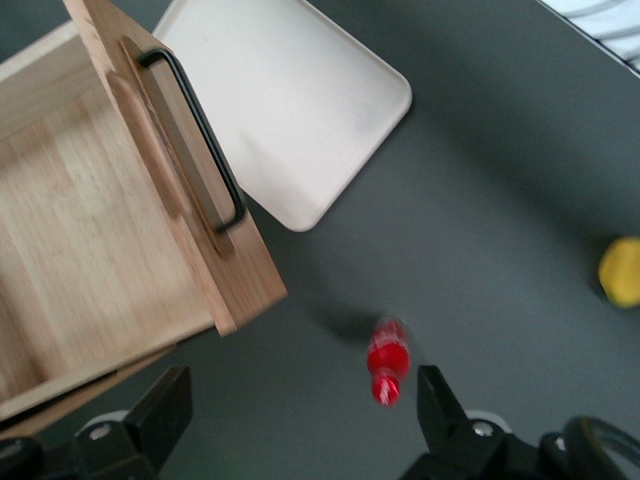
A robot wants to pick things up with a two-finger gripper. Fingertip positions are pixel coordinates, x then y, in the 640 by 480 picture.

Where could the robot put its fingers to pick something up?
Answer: [[363, 371], [411, 376]]

